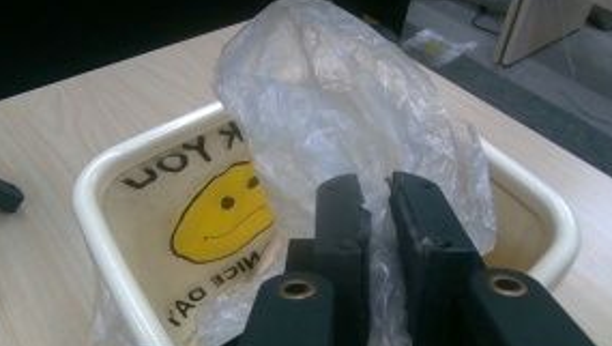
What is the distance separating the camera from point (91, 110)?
46.2 centimetres

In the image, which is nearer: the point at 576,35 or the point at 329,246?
the point at 329,246

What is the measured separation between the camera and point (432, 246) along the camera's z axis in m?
0.078

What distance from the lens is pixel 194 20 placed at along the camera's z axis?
1.336 metres

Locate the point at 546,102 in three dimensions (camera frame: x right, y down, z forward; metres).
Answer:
(0.839, -0.247, 1.582)

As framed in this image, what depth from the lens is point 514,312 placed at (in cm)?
6.4

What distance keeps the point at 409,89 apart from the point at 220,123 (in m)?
0.106

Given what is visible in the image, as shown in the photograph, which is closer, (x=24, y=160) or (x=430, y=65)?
(x=24, y=160)

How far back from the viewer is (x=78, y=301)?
319 millimetres

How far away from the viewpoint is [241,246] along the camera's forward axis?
11.53 inches

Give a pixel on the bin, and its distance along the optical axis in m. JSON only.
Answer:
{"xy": [106, 233], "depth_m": 0.175}

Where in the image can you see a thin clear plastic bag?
[338,95]

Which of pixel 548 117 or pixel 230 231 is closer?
pixel 230 231

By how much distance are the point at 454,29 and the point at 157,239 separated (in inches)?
75.63

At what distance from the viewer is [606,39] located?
1913mm

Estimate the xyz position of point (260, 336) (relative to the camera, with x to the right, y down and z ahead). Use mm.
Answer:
(-6, 22, 61)

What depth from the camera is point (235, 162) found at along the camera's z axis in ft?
0.823

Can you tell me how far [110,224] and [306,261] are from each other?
0.487ft

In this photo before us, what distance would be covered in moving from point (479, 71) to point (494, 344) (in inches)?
70.62
